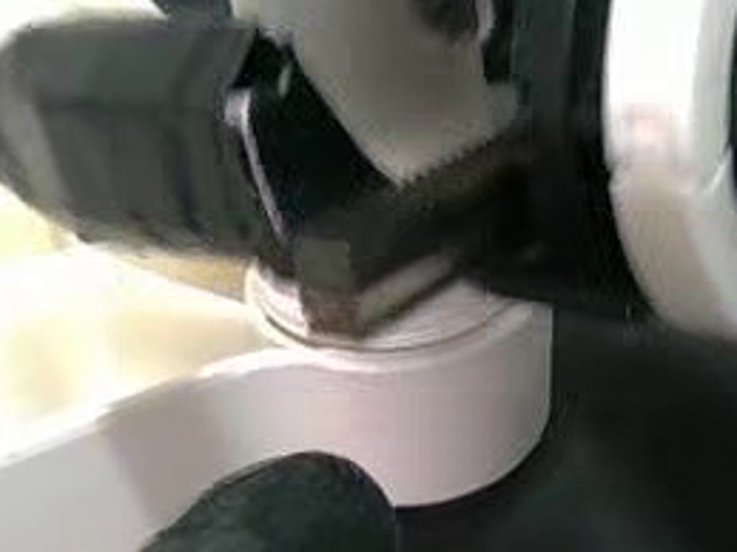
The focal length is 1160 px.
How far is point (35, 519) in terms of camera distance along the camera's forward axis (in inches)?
7.52

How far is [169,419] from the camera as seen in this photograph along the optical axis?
0.639 ft

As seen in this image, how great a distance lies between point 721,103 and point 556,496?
13.1 cm

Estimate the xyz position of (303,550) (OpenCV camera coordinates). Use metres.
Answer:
(-0.005, 0.020, 0.083)

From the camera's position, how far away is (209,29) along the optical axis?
0.129 meters

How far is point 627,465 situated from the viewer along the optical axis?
0.747 feet

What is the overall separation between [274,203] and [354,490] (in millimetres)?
38

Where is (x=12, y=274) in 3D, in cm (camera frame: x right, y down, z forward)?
(-8.0, 0.1, 27.5)

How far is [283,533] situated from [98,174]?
68mm

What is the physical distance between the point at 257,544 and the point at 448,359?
0.401 feet

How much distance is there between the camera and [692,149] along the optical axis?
0.104 metres

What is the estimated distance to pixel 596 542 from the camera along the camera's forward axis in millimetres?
212

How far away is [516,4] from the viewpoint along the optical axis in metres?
0.118

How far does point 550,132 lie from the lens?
116mm

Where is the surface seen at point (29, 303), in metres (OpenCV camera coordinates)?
(-0.074, 0.007, 0.265)

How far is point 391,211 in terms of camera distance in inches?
4.49
